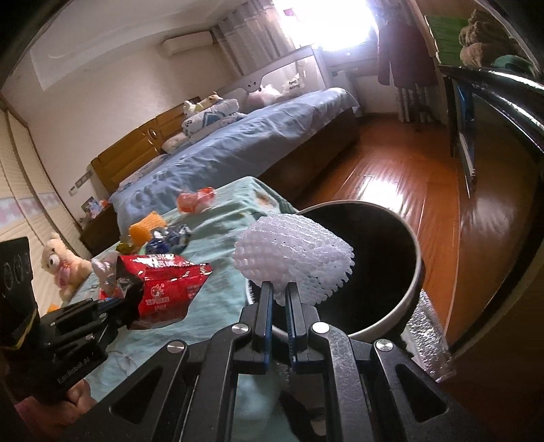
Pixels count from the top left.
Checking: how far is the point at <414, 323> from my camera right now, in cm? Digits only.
33.6
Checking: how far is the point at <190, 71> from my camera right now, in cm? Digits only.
220.9
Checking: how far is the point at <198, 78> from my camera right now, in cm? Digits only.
233.6
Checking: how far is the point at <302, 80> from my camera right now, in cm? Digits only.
154.6
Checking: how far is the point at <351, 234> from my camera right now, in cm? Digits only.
29.9
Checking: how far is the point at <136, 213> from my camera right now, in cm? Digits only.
59.9
